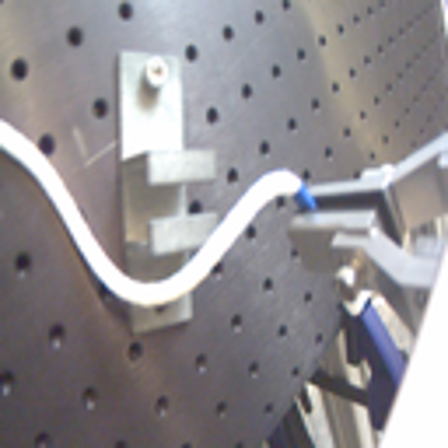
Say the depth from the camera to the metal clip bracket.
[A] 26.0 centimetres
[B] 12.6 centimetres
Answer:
B
